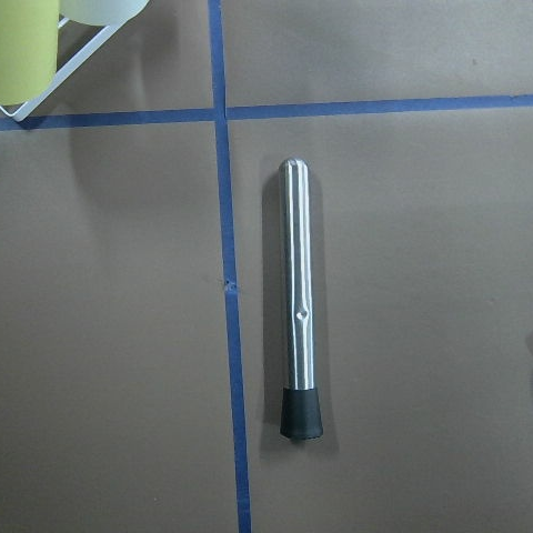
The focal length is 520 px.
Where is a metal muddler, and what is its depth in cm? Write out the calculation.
Position in the image: (299, 408)
Edge pixels: (300, 160), (302, 439)
Apparent size = √((302 - 300)² + (439 - 160)²) = 279 px
Real size ≈ 20.5 cm
Depth = focal length · real size / apparent size = 520 · 20.5 / 279 = 38.2 cm
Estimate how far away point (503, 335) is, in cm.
40.9
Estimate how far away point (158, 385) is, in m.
0.394
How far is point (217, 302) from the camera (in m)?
0.398
